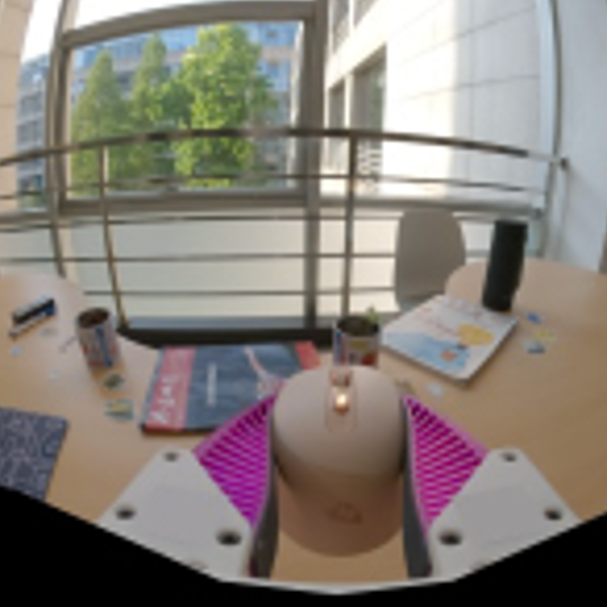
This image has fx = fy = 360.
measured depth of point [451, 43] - 223.6 centimeters
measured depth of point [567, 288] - 86.7 centimeters
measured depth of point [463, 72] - 232.0 centimeters
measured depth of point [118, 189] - 172.6 centimeters
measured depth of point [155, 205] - 179.1 centimeters
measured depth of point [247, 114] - 165.1 centimeters
